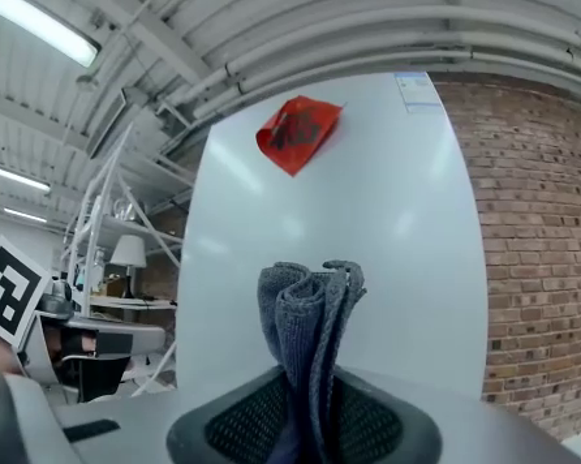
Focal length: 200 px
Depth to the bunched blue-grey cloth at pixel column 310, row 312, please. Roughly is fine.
about 7 centimetres

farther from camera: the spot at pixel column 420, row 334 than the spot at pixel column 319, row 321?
yes

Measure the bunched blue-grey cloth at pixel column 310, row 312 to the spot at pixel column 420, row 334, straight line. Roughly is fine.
about 20 centimetres

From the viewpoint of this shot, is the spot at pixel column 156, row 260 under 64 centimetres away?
no

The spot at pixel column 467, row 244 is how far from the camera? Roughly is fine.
about 19 centimetres

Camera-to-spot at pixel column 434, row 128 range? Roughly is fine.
about 26 centimetres

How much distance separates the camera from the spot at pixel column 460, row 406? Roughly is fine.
about 13 centimetres

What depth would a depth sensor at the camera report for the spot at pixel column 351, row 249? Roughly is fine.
about 25 centimetres

